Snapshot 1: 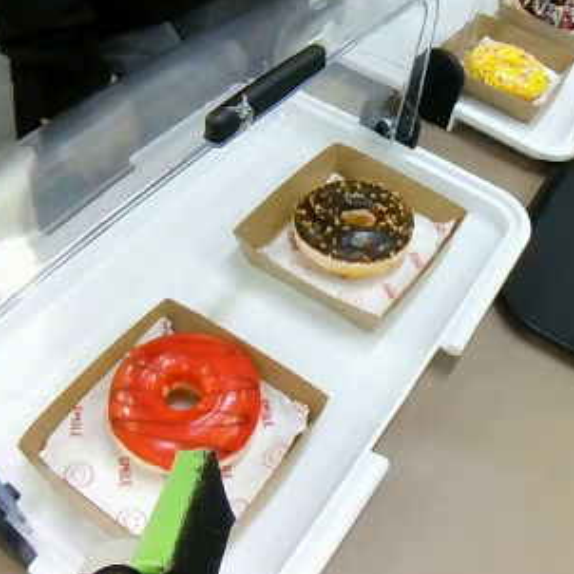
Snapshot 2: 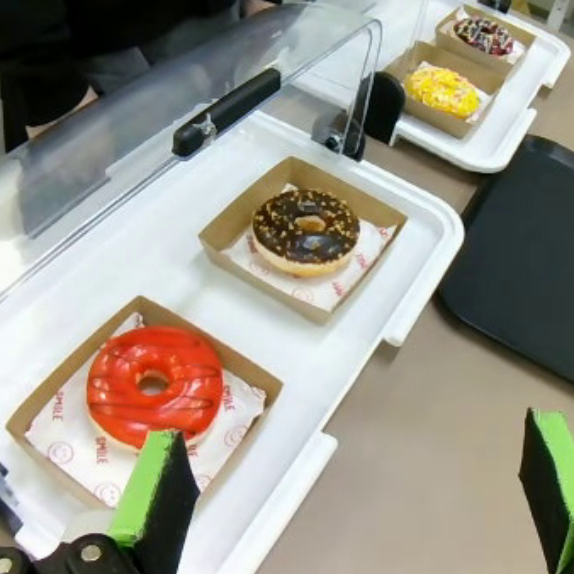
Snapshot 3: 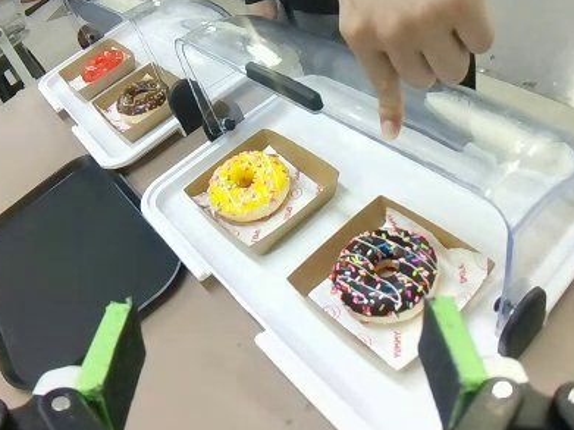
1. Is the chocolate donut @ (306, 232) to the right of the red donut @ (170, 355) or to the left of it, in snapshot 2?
right
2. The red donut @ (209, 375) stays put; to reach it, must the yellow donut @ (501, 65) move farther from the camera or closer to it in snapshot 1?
closer
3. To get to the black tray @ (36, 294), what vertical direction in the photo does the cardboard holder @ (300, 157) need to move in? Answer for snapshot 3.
down
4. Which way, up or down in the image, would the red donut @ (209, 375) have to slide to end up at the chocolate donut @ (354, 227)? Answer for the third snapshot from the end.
up
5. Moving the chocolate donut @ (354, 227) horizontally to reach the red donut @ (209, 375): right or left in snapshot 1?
left
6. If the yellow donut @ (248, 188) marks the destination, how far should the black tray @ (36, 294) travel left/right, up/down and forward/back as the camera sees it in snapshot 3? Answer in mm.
282 mm right, 149 mm up and 86 mm back
